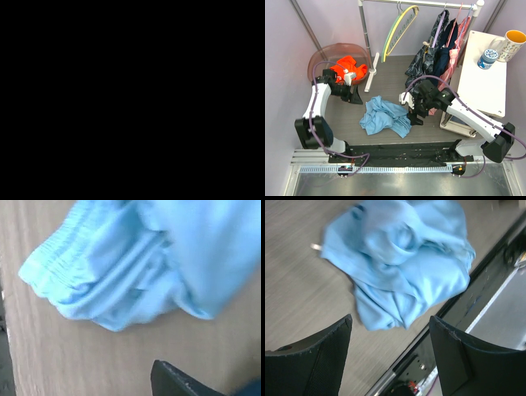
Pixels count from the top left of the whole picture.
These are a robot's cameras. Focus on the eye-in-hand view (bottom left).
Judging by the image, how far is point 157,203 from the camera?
25.0 centimetres

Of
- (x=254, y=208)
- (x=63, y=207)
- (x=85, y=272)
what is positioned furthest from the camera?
(x=63, y=207)

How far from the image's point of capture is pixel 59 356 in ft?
1.041

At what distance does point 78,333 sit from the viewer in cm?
31.6

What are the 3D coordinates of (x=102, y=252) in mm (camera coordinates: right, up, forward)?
(-22, 35, 272)

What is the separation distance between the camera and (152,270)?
0.286 m

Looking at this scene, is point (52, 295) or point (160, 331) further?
point (160, 331)

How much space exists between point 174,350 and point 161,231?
0.111m

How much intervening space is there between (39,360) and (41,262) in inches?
3.82

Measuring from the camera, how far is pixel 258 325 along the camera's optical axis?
0.325 metres

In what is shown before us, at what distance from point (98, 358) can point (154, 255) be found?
0.109 m

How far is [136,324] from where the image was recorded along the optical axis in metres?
0.319

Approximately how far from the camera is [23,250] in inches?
12.09

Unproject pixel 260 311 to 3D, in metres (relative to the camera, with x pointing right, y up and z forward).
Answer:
(0.114, -0.013, 0.324)

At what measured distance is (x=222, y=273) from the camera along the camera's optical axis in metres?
0.265

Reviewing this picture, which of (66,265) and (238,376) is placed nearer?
(66,265)

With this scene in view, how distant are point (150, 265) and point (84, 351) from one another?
10.1 cm
